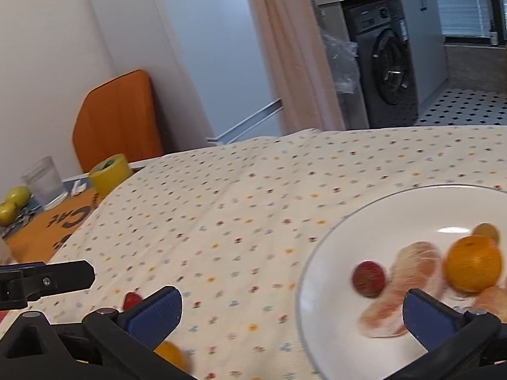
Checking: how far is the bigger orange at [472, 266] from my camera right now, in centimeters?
About 20.7cm from the camera.
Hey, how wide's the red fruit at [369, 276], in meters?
About 0.025m across.
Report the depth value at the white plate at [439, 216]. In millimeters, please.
Around 270mm.
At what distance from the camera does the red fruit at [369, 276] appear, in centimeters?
About 23.9cm.
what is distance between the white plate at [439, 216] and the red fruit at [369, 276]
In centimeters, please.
8.5cm
